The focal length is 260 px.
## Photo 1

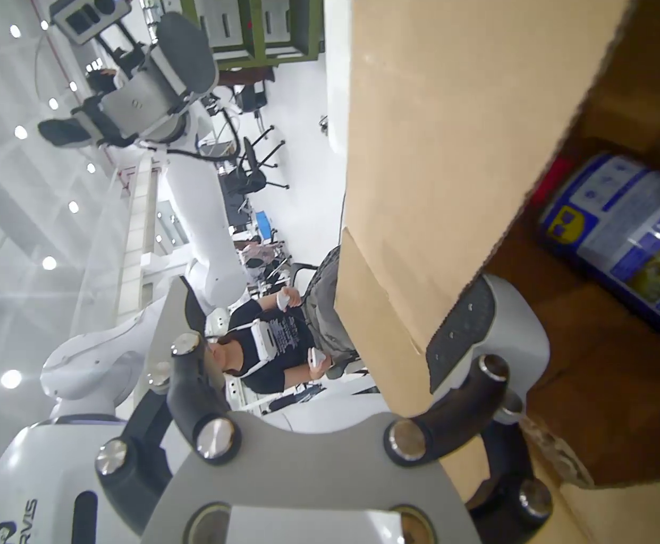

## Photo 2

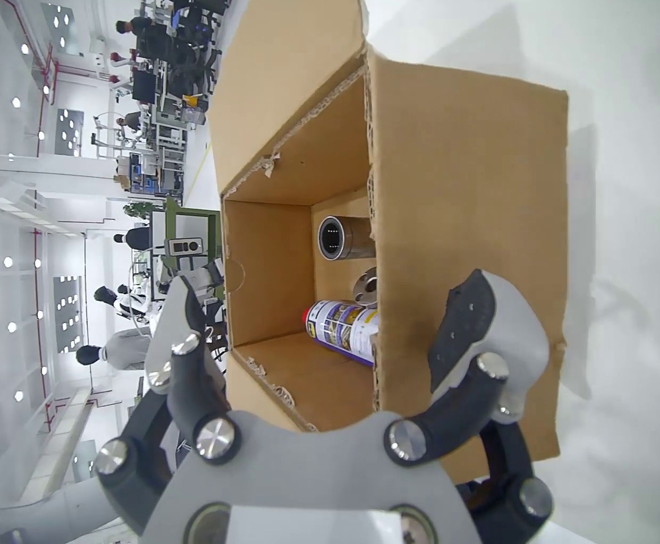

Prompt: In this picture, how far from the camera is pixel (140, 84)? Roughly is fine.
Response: 3.6 m

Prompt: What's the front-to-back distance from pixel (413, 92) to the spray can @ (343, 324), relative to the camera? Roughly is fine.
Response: 0.2 m

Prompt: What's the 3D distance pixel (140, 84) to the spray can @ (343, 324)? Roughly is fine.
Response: 5.3 m

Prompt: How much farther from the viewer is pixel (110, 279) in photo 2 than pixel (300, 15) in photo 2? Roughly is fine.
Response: 5.0 m

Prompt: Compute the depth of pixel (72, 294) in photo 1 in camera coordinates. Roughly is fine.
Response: 3.8 m

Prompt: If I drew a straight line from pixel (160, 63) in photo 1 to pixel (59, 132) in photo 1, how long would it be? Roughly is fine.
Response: 0.1 m

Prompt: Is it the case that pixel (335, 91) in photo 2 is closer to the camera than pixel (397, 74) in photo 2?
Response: no

